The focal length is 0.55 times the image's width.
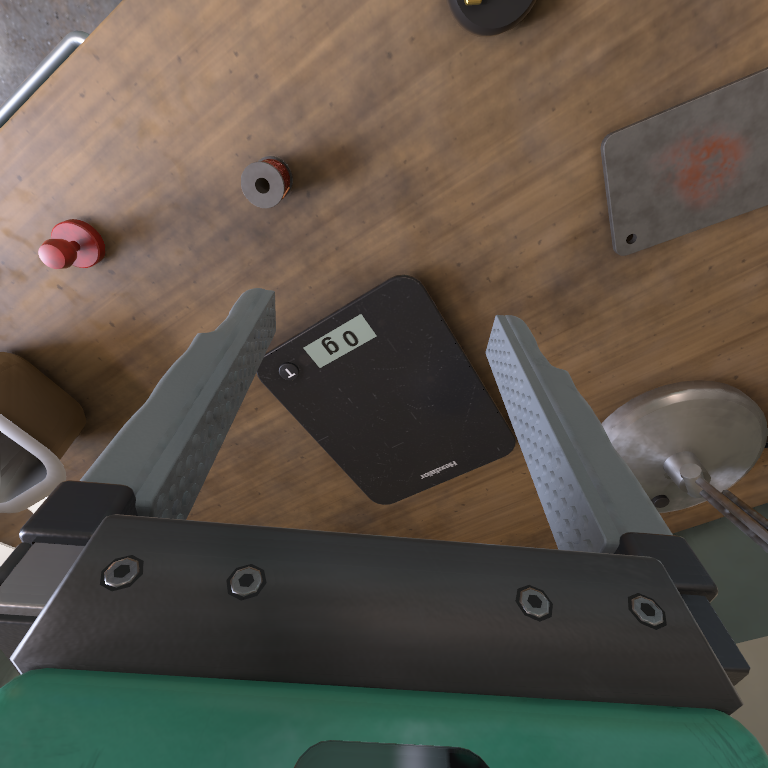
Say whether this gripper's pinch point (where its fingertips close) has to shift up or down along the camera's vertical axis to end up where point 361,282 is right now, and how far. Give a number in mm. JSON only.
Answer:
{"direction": "up", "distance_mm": 61}

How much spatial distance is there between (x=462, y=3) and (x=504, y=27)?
0.092 feet

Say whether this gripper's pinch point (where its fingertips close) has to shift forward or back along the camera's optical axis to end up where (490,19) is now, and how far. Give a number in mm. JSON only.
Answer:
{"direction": "forward", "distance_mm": 90}

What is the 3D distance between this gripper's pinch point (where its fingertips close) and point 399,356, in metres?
0.217

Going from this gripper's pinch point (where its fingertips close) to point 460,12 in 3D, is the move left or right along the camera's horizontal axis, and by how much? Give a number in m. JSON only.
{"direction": "right", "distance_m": 0.044}

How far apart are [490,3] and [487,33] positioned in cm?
1.4

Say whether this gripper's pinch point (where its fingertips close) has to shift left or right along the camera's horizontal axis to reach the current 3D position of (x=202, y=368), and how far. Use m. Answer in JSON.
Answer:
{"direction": "left", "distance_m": 0.046}

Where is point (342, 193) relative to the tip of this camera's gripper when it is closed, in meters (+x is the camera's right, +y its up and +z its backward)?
(-0.031, 0.119, -0.162)

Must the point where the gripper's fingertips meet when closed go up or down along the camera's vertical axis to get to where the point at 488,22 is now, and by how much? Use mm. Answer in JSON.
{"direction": "up", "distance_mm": 188}

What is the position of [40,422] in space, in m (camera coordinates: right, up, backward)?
(-0.301, -0.034, -0.387)

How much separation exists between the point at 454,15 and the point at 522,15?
40 mm

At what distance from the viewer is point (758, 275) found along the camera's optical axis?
0.359 m

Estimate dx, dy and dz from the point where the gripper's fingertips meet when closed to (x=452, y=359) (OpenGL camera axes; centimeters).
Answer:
(6.0, -0.2, -21.8)

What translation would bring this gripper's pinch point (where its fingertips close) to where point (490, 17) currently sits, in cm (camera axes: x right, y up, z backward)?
(6.2, 19.0, -9.0)

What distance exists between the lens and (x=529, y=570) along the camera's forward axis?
0.201 feet

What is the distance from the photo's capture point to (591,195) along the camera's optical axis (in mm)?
327

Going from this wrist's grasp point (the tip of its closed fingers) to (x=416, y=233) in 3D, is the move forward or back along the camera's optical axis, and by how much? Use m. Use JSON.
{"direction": "forward", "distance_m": 0.177}

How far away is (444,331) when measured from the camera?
1.214ft

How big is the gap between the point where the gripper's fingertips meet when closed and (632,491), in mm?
102

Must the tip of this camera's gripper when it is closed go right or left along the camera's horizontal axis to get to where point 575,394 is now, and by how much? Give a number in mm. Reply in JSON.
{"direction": "right", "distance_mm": 53}
